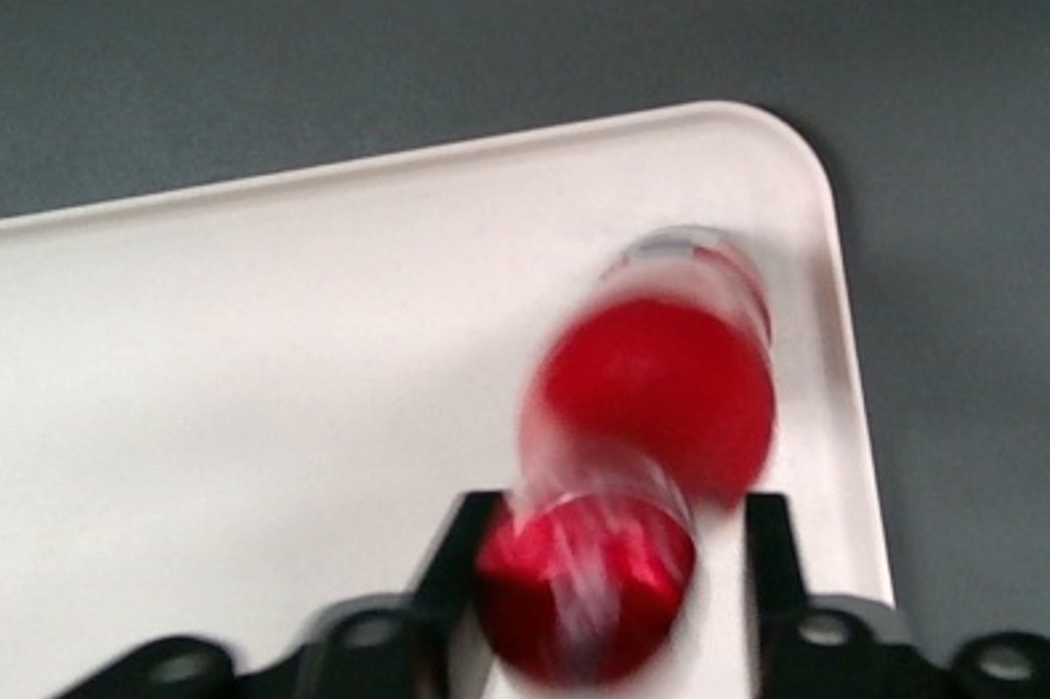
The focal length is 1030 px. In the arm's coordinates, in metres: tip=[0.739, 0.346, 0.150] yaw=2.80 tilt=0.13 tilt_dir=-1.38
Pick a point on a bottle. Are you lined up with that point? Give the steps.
Bottle: pixel (647, 410)
Going straight down, the gripper lands at: (609, 550)
Offset right in the picture: about 0.007 m
Offset up in the picture: about 0.020 m
Picture right, in the arm's axes = (cos(yaw), sin(yaw)) = (cos(2.80), sin(2.80)) = (-0.942, 0.335)
Picture up, in the arm's axes = (-sin(yaw), cos(yaw)) = (-0.335, -0.942)
Move = offset right * picture right + offset up * picture up = 0.007 * (-0.942, 0.335) + 0.020 * (-0.335, -0.942) = (-0.013, -0.016) m
Target = tip + move = (0.739, 0.346) + (-0.013, -0.016) = (0.726, 0.330) m
Length of the move = sqrt((-0.013)^2 + (-0.016)^2) = 0.021 m
Lined up (within 0.02 m)? 0.021 >= 0.02, so no
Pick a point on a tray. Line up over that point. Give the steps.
Tray: pixel (203, 410)
Going straight down, the gripper lands at: (609, 550)
Offset right in the picture: about -0.148 m
Offset up in the picture: about -0.013 m (measured in the arm's xy plane; from this camera angle, the point appears above the landing spot)
Picture right, in the arm's axes = (cos(yaw), sin(yaw)) = (cos(2.80), sin(2.80)) = (-0.942, 0.335)
Picture up, in the arm's axes = (-sin(yaw), cos(yaw)) = (-0.335, -0.942)
Move = offset right * picture right + offset up * picture up = -0.148 * (-0.942, 0.335) + (-0.013) * (-0.335, -0.942) = (0.144, -0.037) m
Target = tip + move = (0.739, 0.346) + (0.144, -0.037) = (0.883, 0.309) m
Length of the move = sqrt(0.144^2 + (-0.037)^2) = 0.149 m
Already lined up (within 0.02 m)? 0.149 >= 0.02, so no
